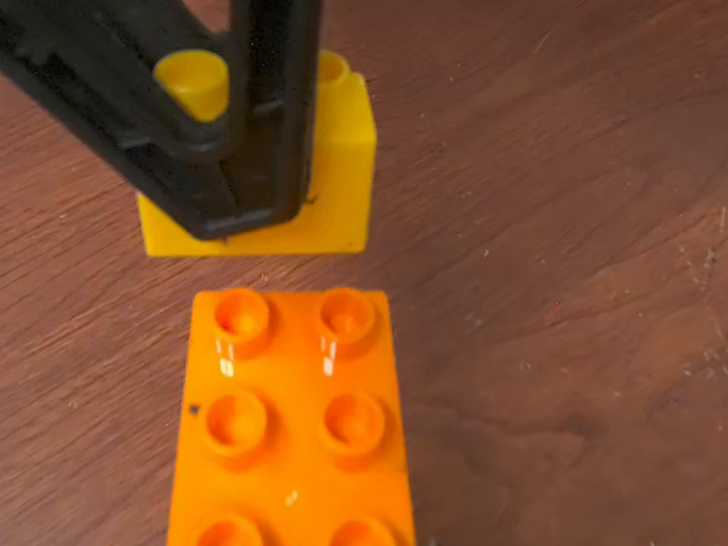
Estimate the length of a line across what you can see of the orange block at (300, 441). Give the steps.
True span ≈ 3.0 cm
Opposite edges: (178, 442), (404, 441)
Span in the image = sqrt((404 - 178)^2 + (442 - 441)^2) = 226 px
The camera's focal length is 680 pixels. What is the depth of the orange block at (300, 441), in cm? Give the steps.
Depth = focal length * true span / span in the image = 680 * 3.0 / 226 = 9.0 cm
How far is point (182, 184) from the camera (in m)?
0.087
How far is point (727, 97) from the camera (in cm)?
22.6
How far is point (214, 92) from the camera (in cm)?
8.3
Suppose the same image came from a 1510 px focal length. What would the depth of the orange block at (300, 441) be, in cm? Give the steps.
Depth = focal length * true span / span in the image = 1510 * 3.0 / 226 = 20.0 cm
